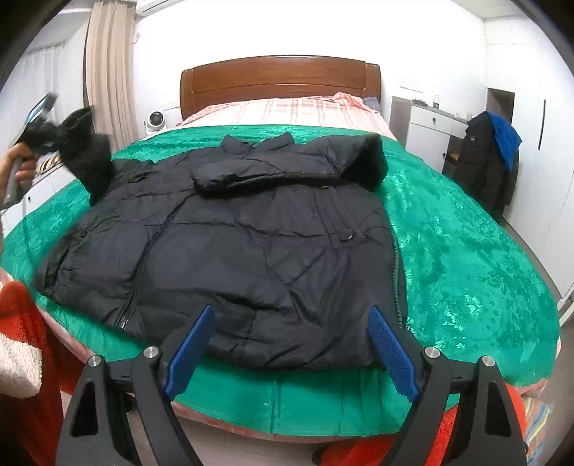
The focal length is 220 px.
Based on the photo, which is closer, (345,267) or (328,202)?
(345,267)

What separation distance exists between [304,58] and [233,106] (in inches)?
27.37

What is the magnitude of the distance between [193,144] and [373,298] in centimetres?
77.4

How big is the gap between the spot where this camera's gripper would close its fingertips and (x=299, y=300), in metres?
0.025

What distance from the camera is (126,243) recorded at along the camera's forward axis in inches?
7.34

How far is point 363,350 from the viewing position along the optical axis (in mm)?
119

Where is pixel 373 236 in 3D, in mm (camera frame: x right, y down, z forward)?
(72, -9, 180)

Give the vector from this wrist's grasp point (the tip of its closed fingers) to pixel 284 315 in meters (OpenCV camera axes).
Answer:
(-0.004, 0.011, 0.018)

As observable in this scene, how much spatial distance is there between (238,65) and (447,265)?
194.2 cm

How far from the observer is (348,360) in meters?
0.121

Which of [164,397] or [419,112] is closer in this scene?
[164,397]

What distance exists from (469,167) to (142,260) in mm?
1672

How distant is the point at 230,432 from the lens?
13.3cm

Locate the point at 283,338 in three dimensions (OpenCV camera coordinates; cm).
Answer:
(-0.4, 6.0, 13.8)

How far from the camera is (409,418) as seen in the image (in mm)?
43

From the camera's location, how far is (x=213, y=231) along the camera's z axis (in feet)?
0.652

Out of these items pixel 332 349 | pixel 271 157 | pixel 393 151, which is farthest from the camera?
pixel 393 151

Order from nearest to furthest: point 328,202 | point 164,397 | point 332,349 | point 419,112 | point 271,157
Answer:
point 164,397 < point 332,349 < point 328,202 < point 271,157 < point 419,112

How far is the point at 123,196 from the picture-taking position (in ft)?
0.947

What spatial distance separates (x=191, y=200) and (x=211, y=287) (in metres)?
0.144

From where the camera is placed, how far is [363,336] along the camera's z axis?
0.400 ft

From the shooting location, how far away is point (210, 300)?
150 mm

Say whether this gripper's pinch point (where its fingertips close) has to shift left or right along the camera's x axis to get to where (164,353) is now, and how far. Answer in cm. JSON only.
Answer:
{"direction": "left", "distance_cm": 4.9}

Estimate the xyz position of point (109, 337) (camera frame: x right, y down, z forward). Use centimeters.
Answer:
(-18.0, 9.1, 15.2)

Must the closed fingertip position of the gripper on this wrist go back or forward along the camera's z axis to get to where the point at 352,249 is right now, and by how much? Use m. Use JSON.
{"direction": "forward", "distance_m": 0.045}

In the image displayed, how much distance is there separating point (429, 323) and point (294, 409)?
0.462 feet

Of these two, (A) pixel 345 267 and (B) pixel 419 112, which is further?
(B) pixel 419 112
